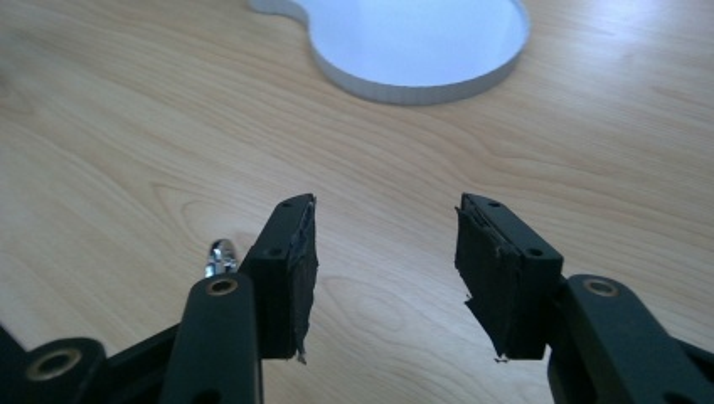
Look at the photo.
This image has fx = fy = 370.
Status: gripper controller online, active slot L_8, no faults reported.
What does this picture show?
It shows the two dark jaws of a gripper open above a light wood-grain surface, with a small shiny metal object on the left and part of a pale, rounded flat object at the top.
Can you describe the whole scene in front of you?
My two black gripper jaws reach in from the bottom of the view, open with nothing between them. Below them is a light wood-grain surface, with a small shiny metal object partly hidden behind the left jaw. A pale, flat object with a curved outline is partly visible at the top.
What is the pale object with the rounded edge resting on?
It is resting on the light wood-grain surface.
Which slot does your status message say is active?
The active slot is L_8.
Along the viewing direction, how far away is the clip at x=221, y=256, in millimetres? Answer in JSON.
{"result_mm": 176}
